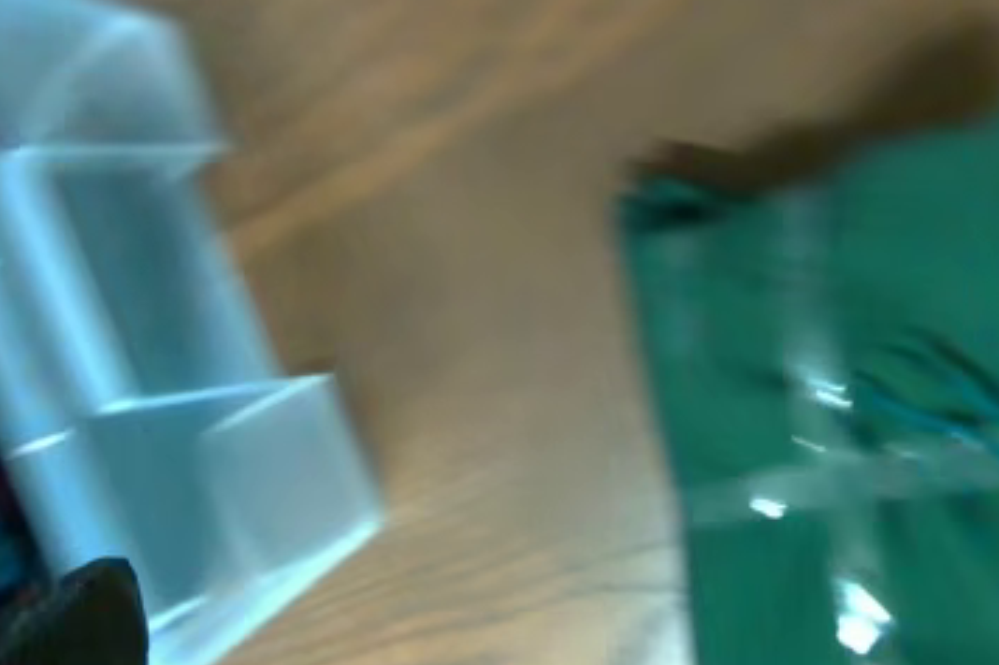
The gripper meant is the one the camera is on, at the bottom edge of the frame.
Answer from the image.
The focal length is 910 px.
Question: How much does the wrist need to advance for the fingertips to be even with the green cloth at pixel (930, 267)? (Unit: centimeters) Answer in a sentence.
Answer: That'd be 15.1 cm.

